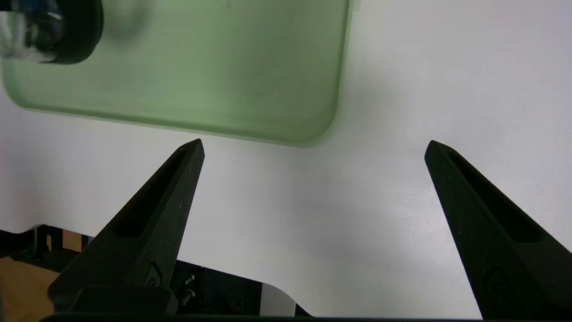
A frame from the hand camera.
| farther object (the spot at pixel (32, 293) | the spot at pixel (244, 18)) | the spot at pixel (32, 293) |
| Euclidean the spot at pixel (98, 164)–the spot at pixel (349, 124) | 27 cm |
| closer one (the spot at pixel (349, 124), the spot at pixel (24, 139)) | the spot at pixel (349, 124) |
| more remote of the spot at pixel (147, 16) and the spot at pixel (372, 63) | the spot at pixel (147, 16) |
| the spot at pixel (98, 164) depth from viewpoint | 32 cm |
| line length the spot at pixel (32, 293) to the spot at pixel (244, 18) | 196 cm |
